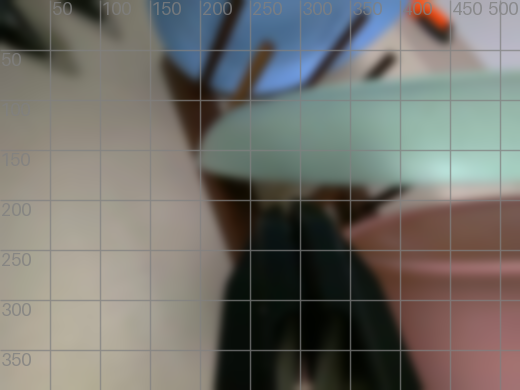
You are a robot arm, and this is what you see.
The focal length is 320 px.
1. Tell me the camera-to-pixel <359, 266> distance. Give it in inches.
Roughly 2.6 in.
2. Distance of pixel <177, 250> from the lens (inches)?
Roughly 7.5 in.
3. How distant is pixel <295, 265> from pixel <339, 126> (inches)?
Roughly 1.8 in.
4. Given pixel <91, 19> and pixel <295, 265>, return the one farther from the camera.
Pixel <91, 19>.
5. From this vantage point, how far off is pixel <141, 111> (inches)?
Roughly 8.8 in.
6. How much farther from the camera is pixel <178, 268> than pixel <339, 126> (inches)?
Roughly 3.6 in.
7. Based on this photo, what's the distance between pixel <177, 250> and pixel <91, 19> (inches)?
Roughly 7.2 in.
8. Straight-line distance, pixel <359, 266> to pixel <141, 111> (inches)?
Roughly 7.9 in.
